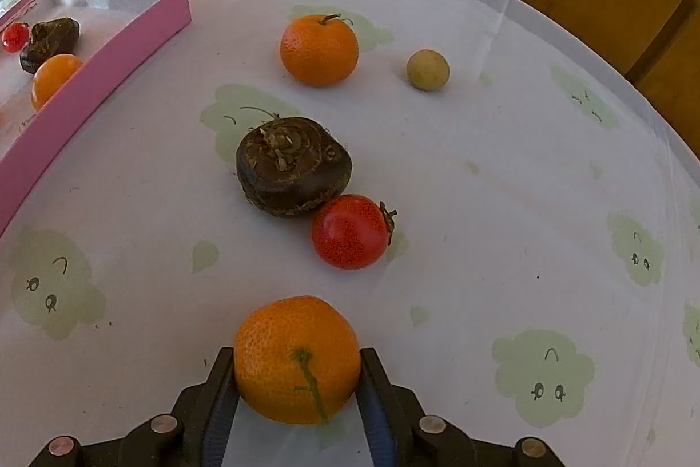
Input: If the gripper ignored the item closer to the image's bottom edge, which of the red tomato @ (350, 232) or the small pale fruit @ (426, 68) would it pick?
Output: the small pale fruit
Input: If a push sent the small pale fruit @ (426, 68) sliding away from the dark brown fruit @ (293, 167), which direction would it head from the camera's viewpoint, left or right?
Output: right
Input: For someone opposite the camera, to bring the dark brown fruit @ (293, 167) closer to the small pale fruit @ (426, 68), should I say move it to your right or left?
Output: left
